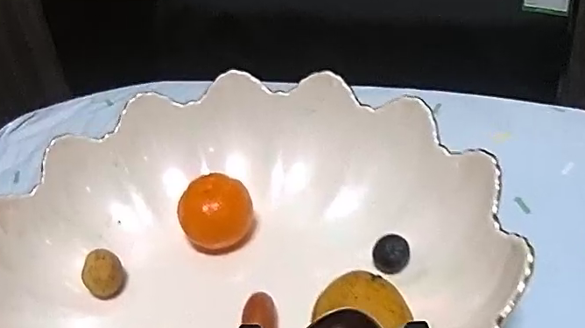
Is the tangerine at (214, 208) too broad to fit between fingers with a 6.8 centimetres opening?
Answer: No.
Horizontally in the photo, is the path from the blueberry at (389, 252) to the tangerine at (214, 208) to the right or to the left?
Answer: Left.
